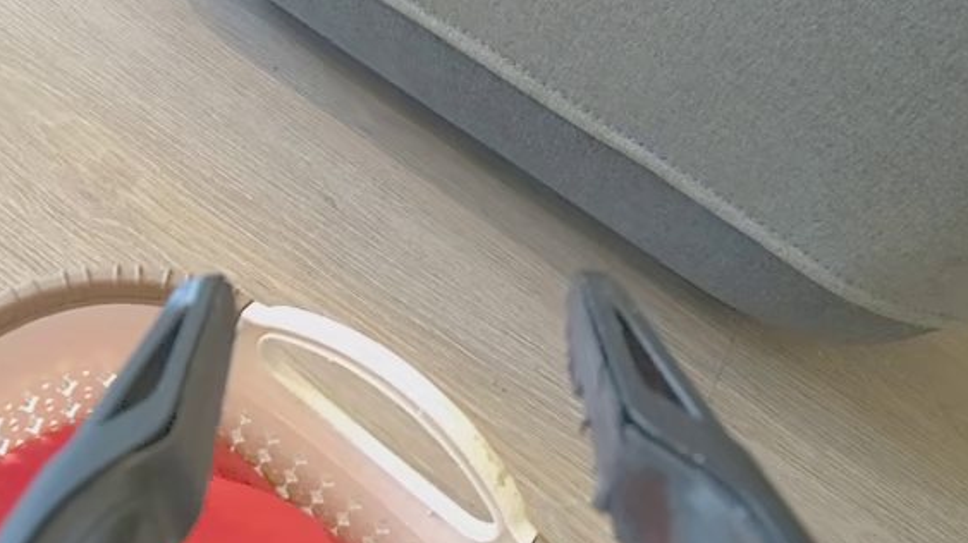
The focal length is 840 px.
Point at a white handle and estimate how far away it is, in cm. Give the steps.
Pixel: (284, 325)
Edge pixels: (264, 305), (535, 535)
Apparent size = √((535 - 264)² + (535 - 305)²) = 355 px
Physical size ≈ 10.9 cm
Distance from the camera = focal length × physical size / apparent size = 840 × 10.9 / 355 = 25.8 cm
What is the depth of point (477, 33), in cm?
43.3
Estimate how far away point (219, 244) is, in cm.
46.5
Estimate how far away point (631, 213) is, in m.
0.47
